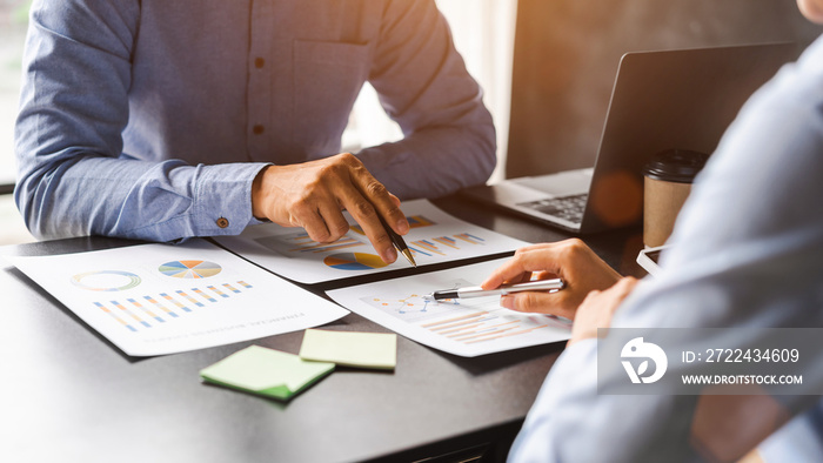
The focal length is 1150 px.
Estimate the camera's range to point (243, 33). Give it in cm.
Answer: 146.8 cm
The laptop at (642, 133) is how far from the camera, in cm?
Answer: 125.7 cm
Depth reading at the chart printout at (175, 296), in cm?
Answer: 104.1 cm
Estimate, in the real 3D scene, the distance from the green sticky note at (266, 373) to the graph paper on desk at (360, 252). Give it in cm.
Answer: 31.1 cm
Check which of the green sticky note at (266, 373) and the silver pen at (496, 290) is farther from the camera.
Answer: the silver pen
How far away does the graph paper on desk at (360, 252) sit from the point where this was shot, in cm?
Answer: 120.0 cm
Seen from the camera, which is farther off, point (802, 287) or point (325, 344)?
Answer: point (325, 344)
